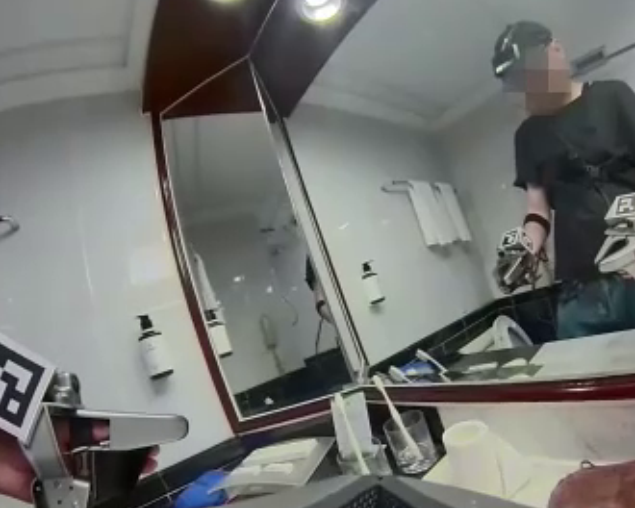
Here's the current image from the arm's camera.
Input: is pixel (376, 343) further away than 0.5 m from cam
Output: yes
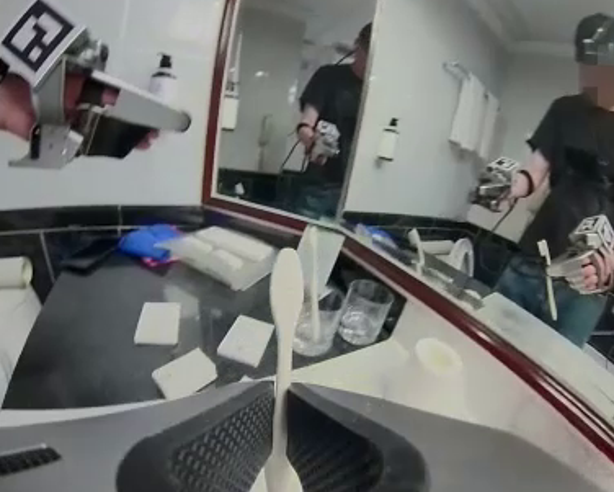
Input: is pixel (253, 412) further away than 0.04 m from cam
Output: yes
